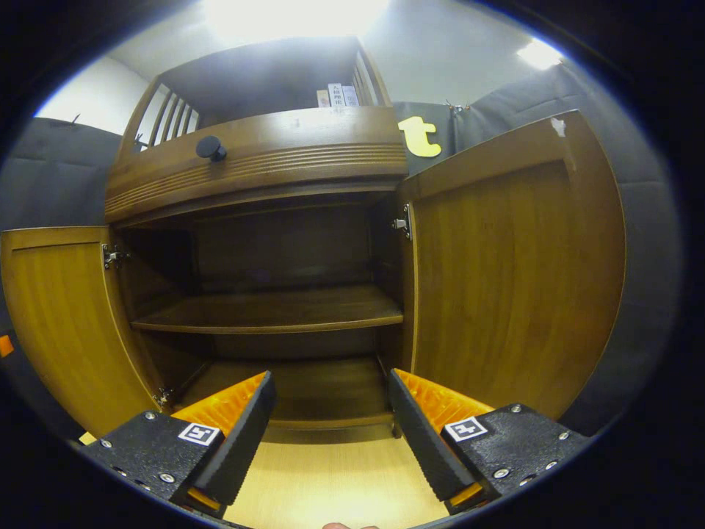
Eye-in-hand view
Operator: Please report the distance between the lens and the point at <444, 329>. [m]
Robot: Close to 0.250 meters.
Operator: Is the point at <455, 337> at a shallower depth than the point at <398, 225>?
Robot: yes
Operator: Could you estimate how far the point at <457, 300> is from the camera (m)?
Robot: Approximately 0.225 meters.
